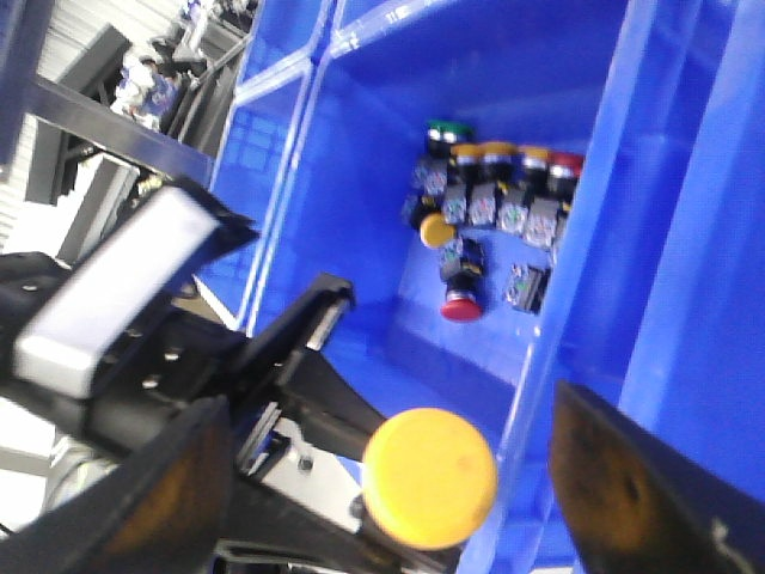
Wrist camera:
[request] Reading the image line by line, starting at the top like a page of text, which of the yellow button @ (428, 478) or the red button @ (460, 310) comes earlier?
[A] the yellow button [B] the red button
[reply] B
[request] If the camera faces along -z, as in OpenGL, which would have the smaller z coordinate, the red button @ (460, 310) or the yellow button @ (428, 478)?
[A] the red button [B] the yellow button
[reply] A
